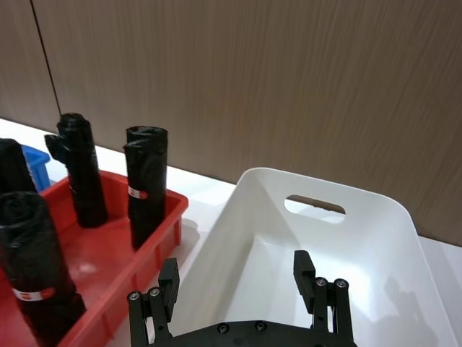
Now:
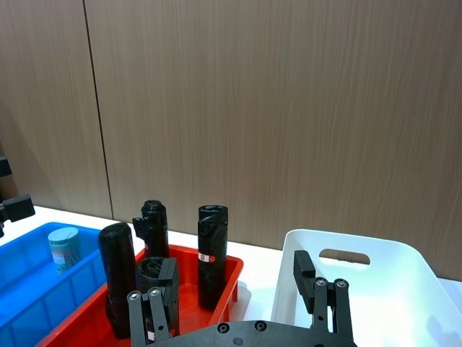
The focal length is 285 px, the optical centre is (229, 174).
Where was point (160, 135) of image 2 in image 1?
[108, 30]
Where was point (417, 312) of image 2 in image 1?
[388, 282]
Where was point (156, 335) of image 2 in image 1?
on the gripper
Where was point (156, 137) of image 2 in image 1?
[103, 33]
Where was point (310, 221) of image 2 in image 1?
[287, 158]
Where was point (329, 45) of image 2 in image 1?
out of view
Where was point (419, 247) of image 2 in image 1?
[410, 204]
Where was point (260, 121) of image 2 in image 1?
[234, 18]
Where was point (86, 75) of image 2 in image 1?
out of view
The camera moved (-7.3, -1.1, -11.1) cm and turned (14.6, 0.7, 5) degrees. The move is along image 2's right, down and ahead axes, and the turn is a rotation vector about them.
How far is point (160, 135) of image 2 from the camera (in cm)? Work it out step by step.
Same point in image 1: (108, 30)
Lens distortion: small
Corrected for the turn = (108, 30) rotated by (-14.6, -0.7, -5) degrees = (106, 122)
Shift in x = 106 - 160 = -54 px
Pixels from centre = 106 - 229 = -123 px
Depth = (focal length * move right - pixels from centre * move ahead) / shift = (285 * (-7.3) - (-123) * (-11.1)) / (-54) = (-2080.5 - 1365.3) / (-54) = -3445.8 / (-54) = 63.8 cm
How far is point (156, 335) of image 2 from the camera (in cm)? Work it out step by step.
Same point in image 1: it moves with the camera, so can't triangulate
Depth ~ 11.7 cm
